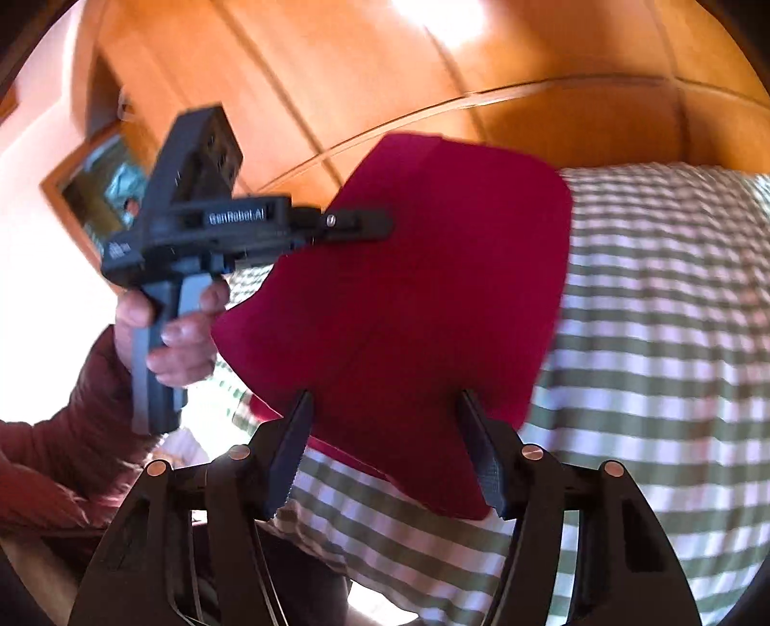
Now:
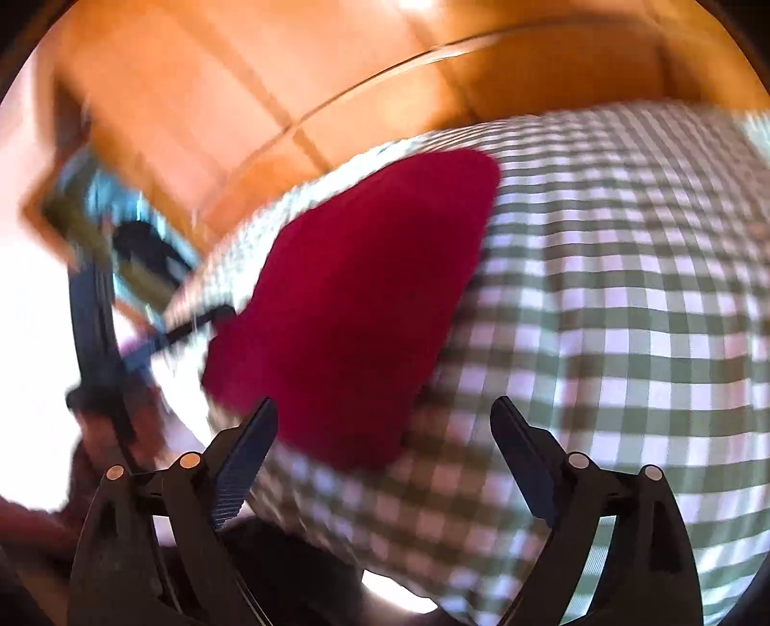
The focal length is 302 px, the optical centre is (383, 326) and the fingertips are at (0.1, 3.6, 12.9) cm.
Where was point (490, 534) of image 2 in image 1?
[469, 554]
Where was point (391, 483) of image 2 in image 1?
[390, 500]
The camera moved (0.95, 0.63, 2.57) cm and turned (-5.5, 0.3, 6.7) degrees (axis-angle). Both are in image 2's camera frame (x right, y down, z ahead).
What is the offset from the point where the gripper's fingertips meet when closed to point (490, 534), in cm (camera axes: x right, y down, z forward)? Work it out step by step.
Match in image 1: (469, 554)
Lens distortion: too large to triangulate
Depth by eye: about 11.2 cm
Right of the camera: about 5.1 cm
Down from the camera: about 9.9 cm
From the fingertips = (right, down, depth) - fingertips = (5.1, 9.9, 11.2) - (0.1, 3.6, 12.9) = (5.0, 6.3, -1.7) cm
Between the fingers? no
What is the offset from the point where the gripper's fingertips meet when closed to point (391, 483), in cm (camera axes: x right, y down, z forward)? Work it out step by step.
Match in image 1: (390, 500)
Lens distortion: too large to triangulate
Depth by eye: about 15.5 cm
Right of the camera: about 0.5 cm
Down from the camera: about 8.9 cm
From the fingertips = (right, down, depth) - fingertips = (0.5, 8.9, 15.5) - (0.1, 3.6, 12.9) = (0.4, 5.3, 2.6) cm
Between the fingers? no
